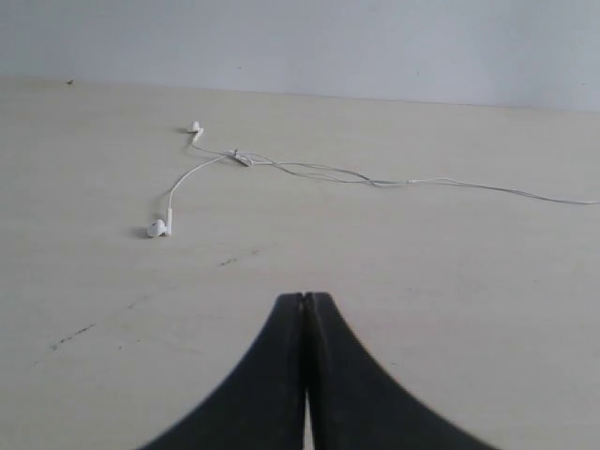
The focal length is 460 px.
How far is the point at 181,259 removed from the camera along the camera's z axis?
38.0 centimetres

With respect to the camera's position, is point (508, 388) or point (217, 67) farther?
point (217, 67)

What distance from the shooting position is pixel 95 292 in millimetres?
345

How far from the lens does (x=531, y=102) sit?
27.79 inches

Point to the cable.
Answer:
(319, 171)

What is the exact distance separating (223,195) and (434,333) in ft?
0.768

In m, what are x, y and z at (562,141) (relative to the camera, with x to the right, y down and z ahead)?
(0.350, -0.084, 0.617)

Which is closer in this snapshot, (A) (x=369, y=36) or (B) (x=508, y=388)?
(B) (x=508, y=388)

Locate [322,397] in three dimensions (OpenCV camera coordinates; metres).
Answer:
(0.004, 0.031, 0.073)

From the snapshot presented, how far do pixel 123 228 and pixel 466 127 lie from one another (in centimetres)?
46.2

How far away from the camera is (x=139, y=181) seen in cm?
46.4

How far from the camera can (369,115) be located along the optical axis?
0.639 m

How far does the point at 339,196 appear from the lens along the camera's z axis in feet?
1.547

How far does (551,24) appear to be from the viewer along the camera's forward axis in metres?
0.636

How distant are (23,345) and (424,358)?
26.7 cm

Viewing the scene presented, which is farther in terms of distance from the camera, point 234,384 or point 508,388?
point 508,388

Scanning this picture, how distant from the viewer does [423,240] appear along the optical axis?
1.389 ft

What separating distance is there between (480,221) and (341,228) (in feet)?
0.460
